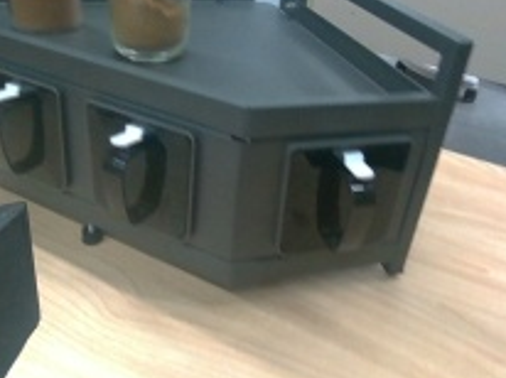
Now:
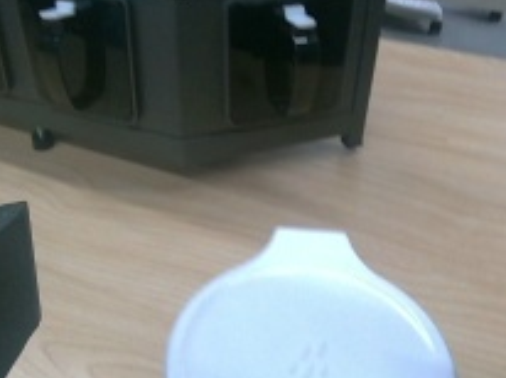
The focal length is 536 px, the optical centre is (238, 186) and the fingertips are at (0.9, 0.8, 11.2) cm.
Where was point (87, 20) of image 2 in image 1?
[152, 142]
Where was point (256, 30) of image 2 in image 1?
[313, 169]
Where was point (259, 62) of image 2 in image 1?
[312, 195]
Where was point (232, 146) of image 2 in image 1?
[277, 269]
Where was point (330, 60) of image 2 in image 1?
[383, 200]
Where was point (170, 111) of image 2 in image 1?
[223, 237]
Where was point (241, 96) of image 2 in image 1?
[293, 230]
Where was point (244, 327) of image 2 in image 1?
out of view
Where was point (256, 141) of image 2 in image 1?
[302, 266]
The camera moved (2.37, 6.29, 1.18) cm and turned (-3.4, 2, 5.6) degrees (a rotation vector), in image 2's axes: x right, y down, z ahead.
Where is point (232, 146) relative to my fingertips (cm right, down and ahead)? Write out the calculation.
Same point in image 1: (277, 269)
Lens distortion: small
Without the rotation = (277, 269) rotated by (3.4, -2, -5.6) degrees = (264, 233)
Shift in y = 233 − 146 = 87 px
Pixels from centre = 233 − 186 = 47 px
Depth = (focal length × move down − pixels from centre × move ahead) / shift = (536 × 6.29 − 47 × 1.18) / 87 = (3371.44 − 55.46) / 87 = 3315.98 / 87 = 38.1 cm
Right of the camera = (x − centre x) × depth / focal length = (232 − 238) × 38.1 / 536 = -0.4 cm
Down from the camera = (y − centre y) × depth / focal length = (146 − 186) × 38.1 / 536 = -2.8 cm
Offset = (right, down, depth) − fingertips = (-0.4, -2.8, 38.1) − (0.9, 0.8, 11.2) = (-1.3, -3.6, 26.9) cm
If I closed now, would that point be between the fingertips? no
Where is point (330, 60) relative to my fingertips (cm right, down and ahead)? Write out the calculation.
Same point in image 1: (383, 200)
Lens distortion: small
Without the rotation = (383, 200) rotated by (3.4, -2, -5.6) degrees = (362, 155)
Shift in y = 155 − 60 = 95 px
Pixels from centre = 155 − 186 = -31 px
Depth = (focal length × move down − pixels from centre × move ahead) / shift = (536 × 6.29 − (-31) × 1.18) / 95 = (3371.44 − (-36.58)) / 95 = 3408.02 / 95 = 35.9 cm
Right of the camera = (x − centre x) × depth / focal length = (330 − 238) × 35.9 / 536 = 6.2 cm
Down from the camera = (y − centre y) × depth / focal length = (60 − 186) × 35.9 / 536 = -8.4 cm
Offset = (right, down, depth) − fingertips = (6.2, -8.4, 35.9) − (0.9, 0.8, 11.2) = (5.3, -9.2, 24.7) cm
If I closed now, would that point be between the fingertips? no
